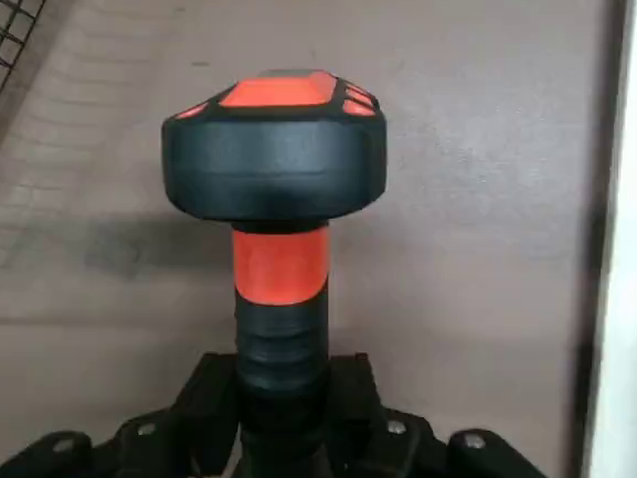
Which one is closer to the lens, the spot at pixel (368, 379) or the spot at pixel (101, 379), in this image? Reply in plain English. -> Between the spot at pixel (368, 379) and the spot at pixel (101, 379), the lens is nearest to the spot at pixel (368, 379).
